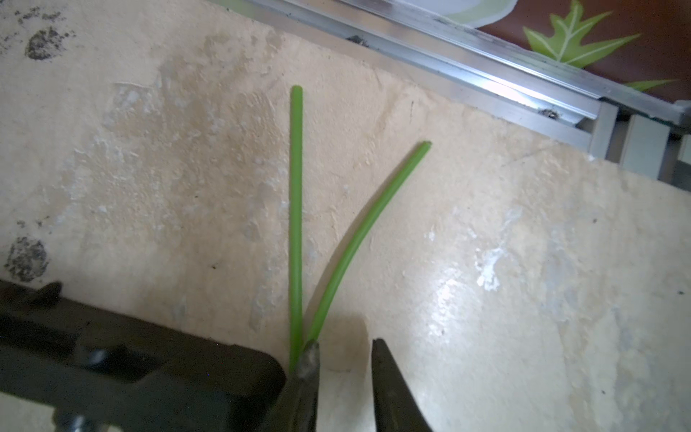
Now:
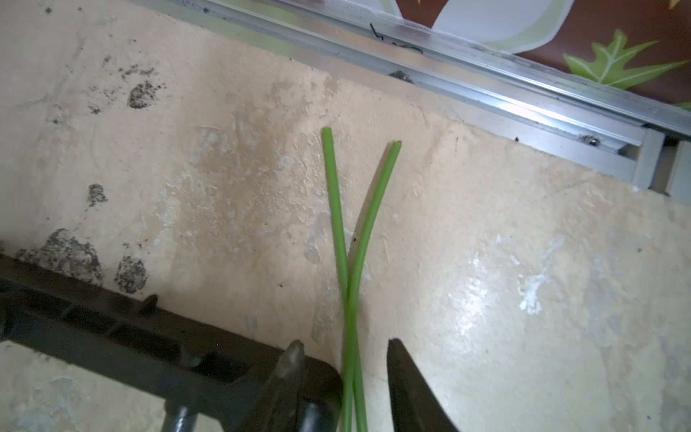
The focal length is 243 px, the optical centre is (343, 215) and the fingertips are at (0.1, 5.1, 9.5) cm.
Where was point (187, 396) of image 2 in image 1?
[81, 402]
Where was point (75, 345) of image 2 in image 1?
out of view
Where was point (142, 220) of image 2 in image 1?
[42, 193]
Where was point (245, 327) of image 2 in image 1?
[171, 316]
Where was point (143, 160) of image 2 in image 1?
[45, 122]
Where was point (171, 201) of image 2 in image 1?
[81, 170]
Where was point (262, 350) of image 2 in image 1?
[188, 343]
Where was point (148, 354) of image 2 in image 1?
[31, 352]
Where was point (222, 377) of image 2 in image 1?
[128, 375]
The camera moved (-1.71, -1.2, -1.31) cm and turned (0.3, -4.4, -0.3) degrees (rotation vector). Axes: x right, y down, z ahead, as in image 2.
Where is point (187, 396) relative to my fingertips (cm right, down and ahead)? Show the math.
Match in image 1: (81, 402)
Lens distortion: small
Without the rotation = (81, 402) rotated by (-0.3, 4.4, 0.3) degrees = (117, 389)
Disparity in x = 117 - 187 = -70 px
Pixels from centre = 117 - 343 = -226 px
Depth = (focal length * move right - pixels from centre * move ahead) / disparity = (243 * (-1.71) - (-226) * (-1.31)) / (-70) = (-415.53 - 296.06) / (-70) = -711.59 / (-70) = 10.2 cm
Right of the camera ≈ -6.6 cm
Down from the camera ≈ 7.1 cm
Offset = (right, down, depth) - fingertips = (-6.6, 7.1, 10.2) - (0.1, 5.1, 9.5) = (-6.7, 2.0, 0.7) cm
Would closing now pinch that exact spot? no
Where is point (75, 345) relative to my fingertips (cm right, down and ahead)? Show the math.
Match in image 1: out of view, so can't triangulate
Depth ≈ 10.6 cm
Right of the camera ≈ -11.8 cm
Down from the camera ≈ 5.3 cm
Offset = (right, down, depth) - fingertips = (-11.8, 5.3, 10.6) - (0.1, 5.1, 9.5) = (-11.9, 0.2, 1.1) cm
Would closing now pinch that exact spot? no
